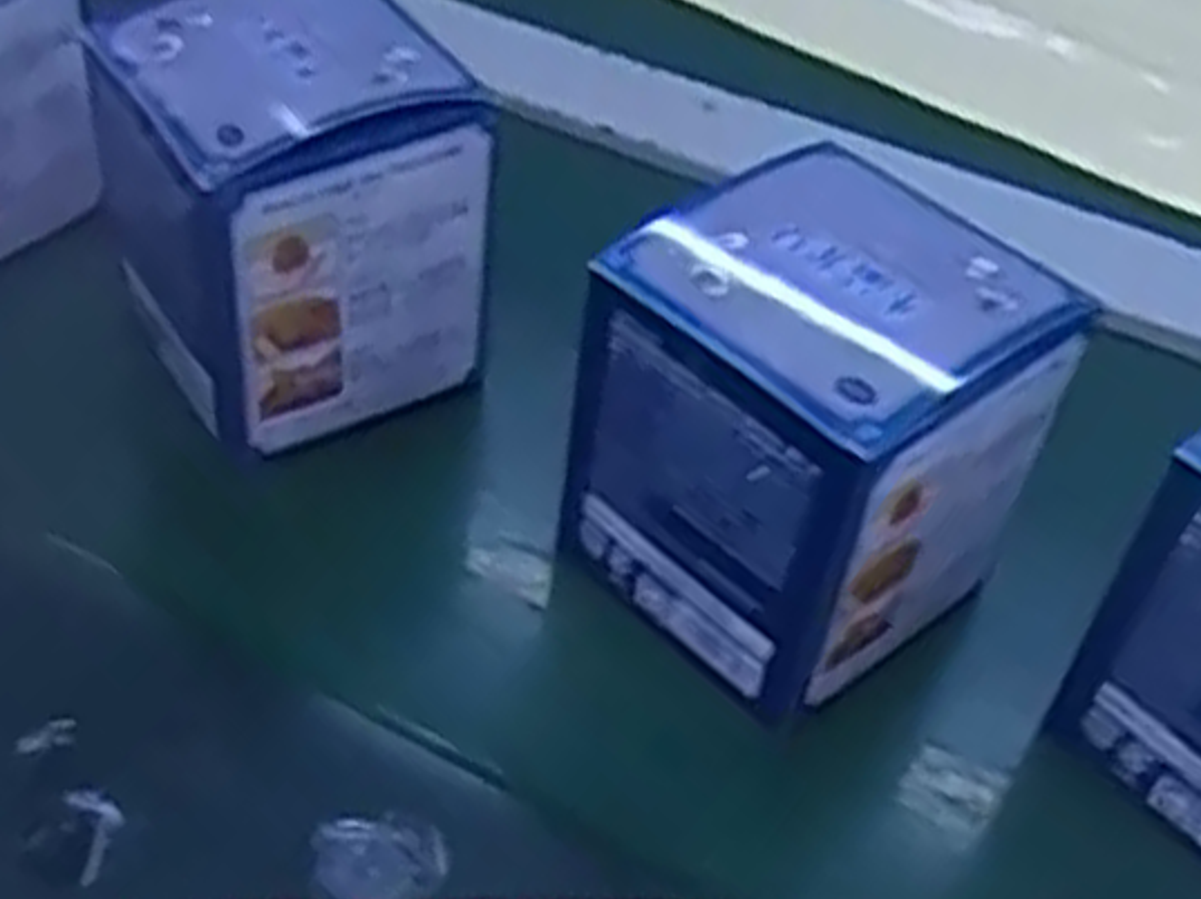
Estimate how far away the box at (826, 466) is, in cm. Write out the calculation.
Edge pixels: (923, 193), (657, 628)
Actual span ≈ 12.1 cm
Span in pixels = √((923 − 657)² + (628 − 193)²) = 510 px
Focal length ≈ 1610 px
Depth = focal length × actual span ÷ span in pixels = 1610 × 12.1 ÷ 510 = 38.2 cm
